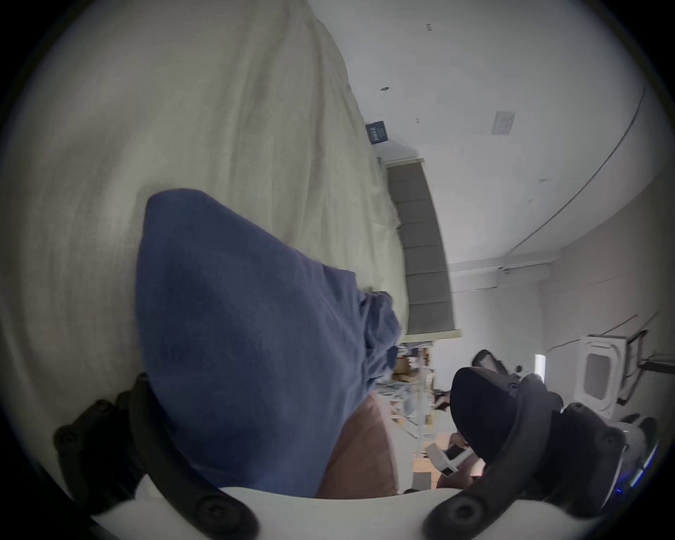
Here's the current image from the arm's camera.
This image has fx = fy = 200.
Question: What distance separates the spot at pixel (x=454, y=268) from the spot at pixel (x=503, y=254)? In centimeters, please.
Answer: 118 cm

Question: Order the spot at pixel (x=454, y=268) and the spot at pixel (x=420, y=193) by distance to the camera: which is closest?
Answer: The spot at pixel (x=420, y=193)

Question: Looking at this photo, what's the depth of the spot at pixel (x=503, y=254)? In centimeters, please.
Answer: 303 cm

